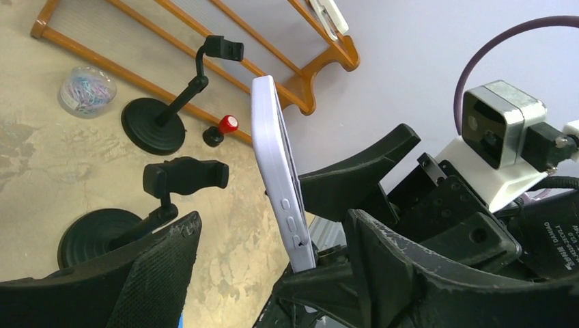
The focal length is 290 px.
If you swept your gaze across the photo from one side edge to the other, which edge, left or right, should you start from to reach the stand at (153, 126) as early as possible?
left

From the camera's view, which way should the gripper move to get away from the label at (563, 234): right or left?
left

